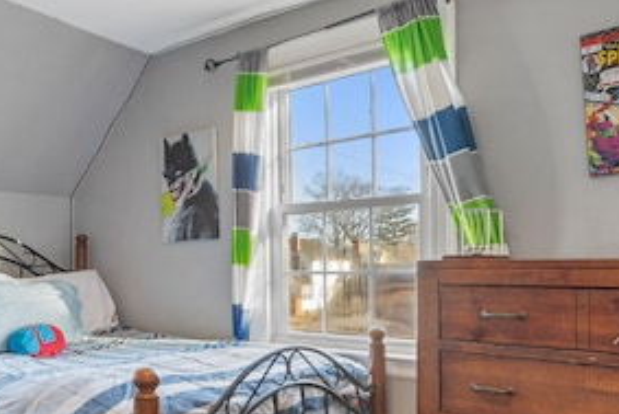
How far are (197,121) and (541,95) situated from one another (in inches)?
64.1

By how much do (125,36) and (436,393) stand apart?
2388 millimetres

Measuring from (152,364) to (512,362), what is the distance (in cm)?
122

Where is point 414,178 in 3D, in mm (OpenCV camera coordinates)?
(414, -108, 2854)

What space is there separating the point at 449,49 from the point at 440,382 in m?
1.31

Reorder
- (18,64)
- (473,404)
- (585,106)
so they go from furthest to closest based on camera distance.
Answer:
(18,64), (585,106), (473,404)

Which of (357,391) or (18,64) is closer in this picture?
(357,391)

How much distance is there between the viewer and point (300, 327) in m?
3.10

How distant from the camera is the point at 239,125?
10.1 ft

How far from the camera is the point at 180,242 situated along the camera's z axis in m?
3.32

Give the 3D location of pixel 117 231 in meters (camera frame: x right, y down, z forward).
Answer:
(-1.16, 0.14, 3.61)

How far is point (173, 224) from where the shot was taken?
3348mm

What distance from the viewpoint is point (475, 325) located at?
6.77 ft

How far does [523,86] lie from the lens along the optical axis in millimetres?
2562

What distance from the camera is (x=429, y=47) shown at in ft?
8.57

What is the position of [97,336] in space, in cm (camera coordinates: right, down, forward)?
(-113, 68, 313)

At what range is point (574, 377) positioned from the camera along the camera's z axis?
6.28 ft

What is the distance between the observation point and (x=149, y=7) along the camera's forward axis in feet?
9.87

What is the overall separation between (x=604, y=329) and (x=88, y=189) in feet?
9.60

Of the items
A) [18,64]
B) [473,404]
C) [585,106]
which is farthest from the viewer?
[18,64]

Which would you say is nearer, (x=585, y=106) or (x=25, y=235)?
(x=585, y=106)

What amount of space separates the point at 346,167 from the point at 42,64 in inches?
64.9

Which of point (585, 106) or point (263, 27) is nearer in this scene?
point (585, 106)
